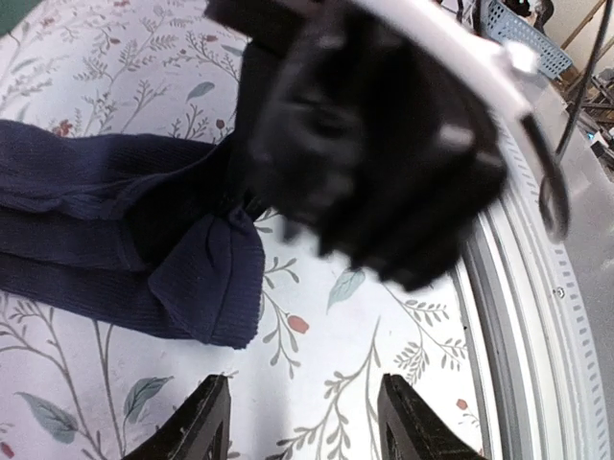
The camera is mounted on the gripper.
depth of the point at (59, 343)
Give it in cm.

10.6

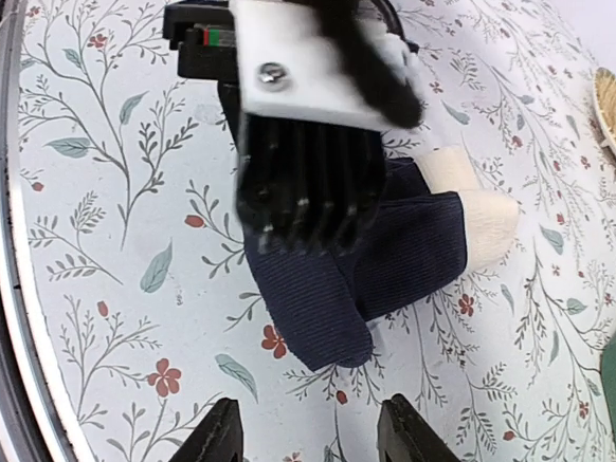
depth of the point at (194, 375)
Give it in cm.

16.9

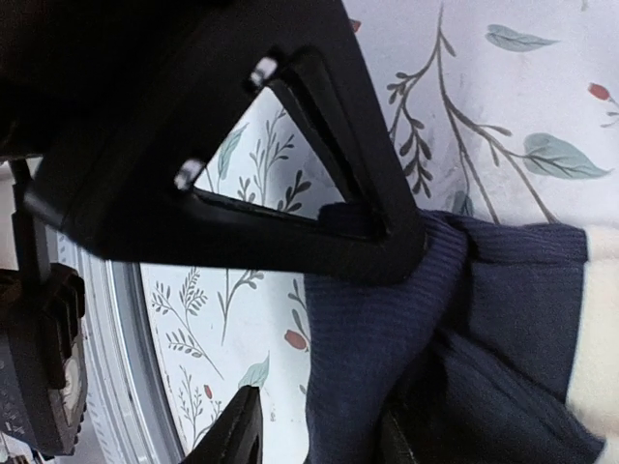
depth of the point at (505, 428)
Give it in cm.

7.9

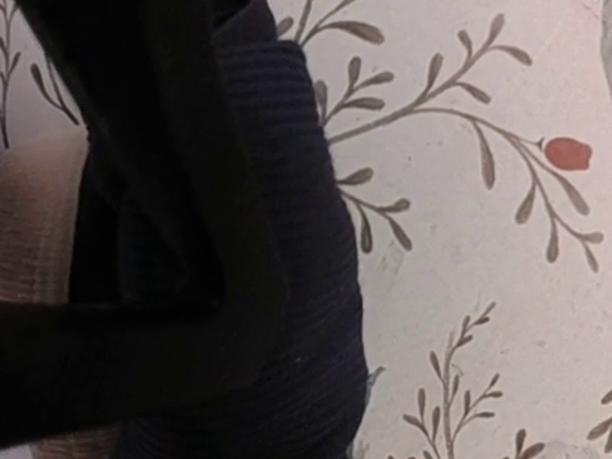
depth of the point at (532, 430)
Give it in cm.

10.0

